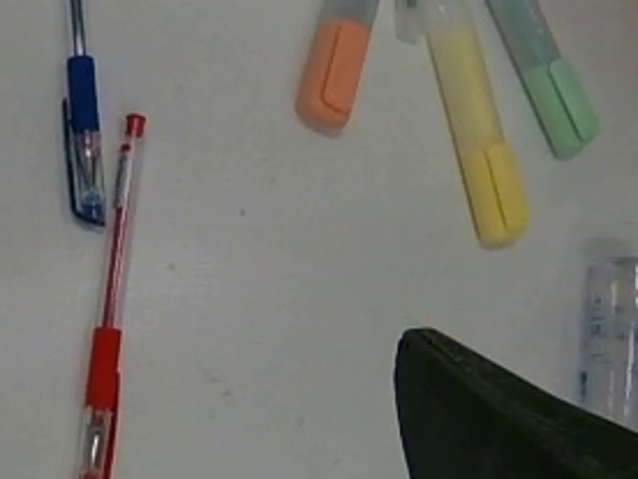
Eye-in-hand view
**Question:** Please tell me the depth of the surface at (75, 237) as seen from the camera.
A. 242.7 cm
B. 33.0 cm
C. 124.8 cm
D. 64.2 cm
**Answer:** B. 33.0 cm

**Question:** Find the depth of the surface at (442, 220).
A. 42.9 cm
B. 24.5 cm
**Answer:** A. 42.9 cm

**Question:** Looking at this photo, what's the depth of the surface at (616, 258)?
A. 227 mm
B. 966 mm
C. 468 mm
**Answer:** C. 468 mm

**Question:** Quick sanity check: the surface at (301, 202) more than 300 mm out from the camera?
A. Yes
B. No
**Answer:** A. Yes

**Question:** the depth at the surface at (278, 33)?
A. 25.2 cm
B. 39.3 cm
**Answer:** B. 39.3 cm

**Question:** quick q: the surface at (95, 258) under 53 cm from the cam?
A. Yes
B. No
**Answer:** A. Yes

